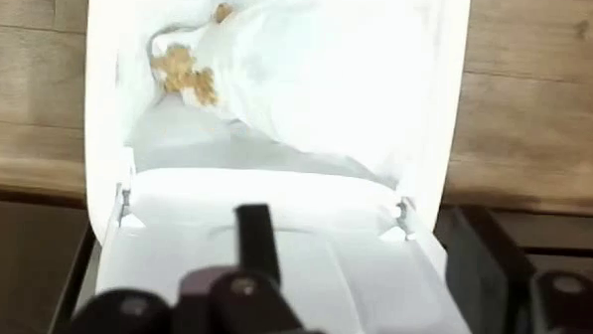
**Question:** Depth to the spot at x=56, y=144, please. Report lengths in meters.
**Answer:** Depth: 1.170 m.

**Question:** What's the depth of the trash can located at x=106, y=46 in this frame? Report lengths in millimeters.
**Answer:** Approximately 589 mm.

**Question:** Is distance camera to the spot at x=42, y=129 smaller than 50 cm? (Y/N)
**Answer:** N.

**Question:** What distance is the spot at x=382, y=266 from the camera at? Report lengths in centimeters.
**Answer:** I'd estimate 58.8 cm.

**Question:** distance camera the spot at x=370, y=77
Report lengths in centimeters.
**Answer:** The spot at x=370, y=77 sits about 70.4 cm away.

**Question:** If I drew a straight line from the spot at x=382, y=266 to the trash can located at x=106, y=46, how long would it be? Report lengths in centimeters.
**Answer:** Around 28.7 cm, point to point.

